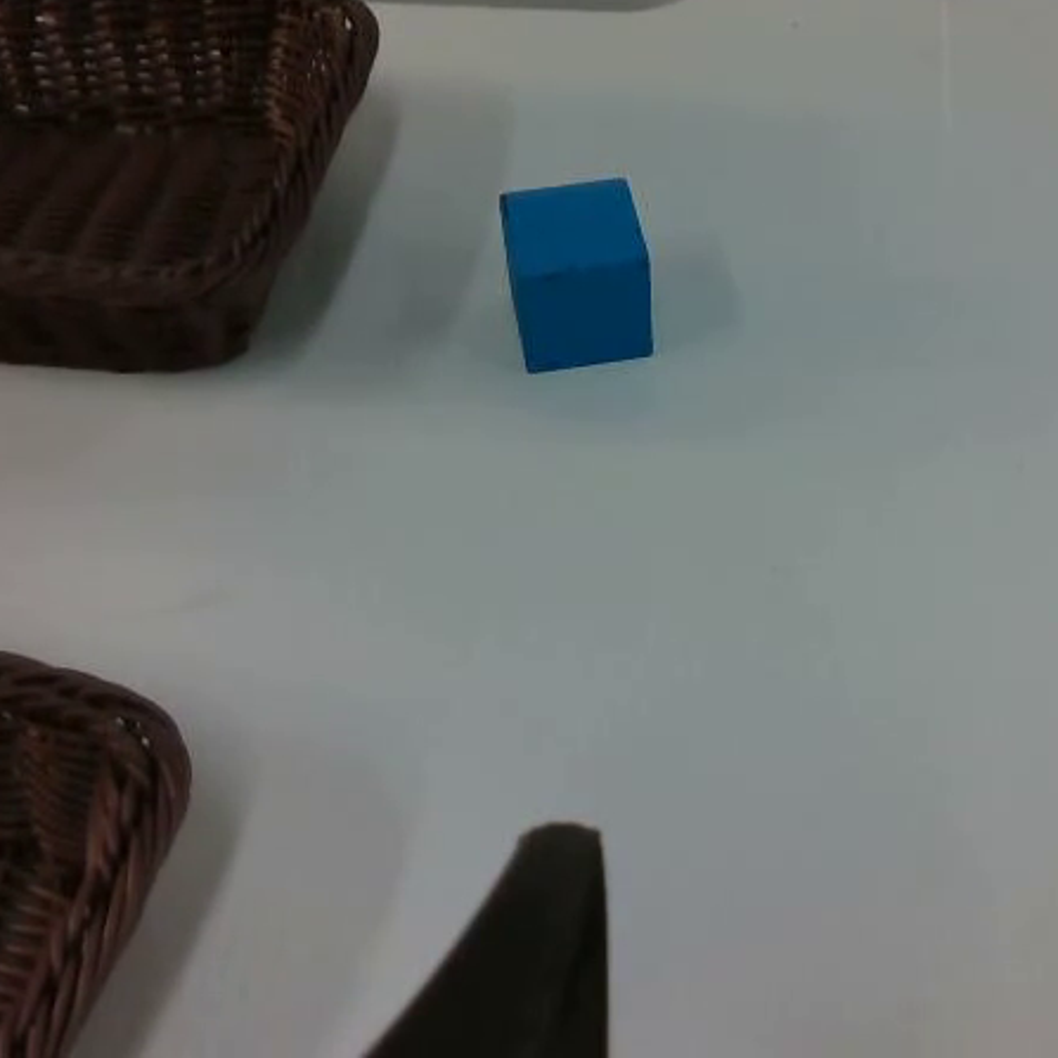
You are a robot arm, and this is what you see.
Do you know how wide the blue cube at <578, 254> is? Measure in mm. Roughly is fine. Answer in JSON. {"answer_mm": 48}
Guess how far the blue cube at <578, 254> is from the lens. Measure in mm. Roughly is fine. Answer in JSON. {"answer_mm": 515}
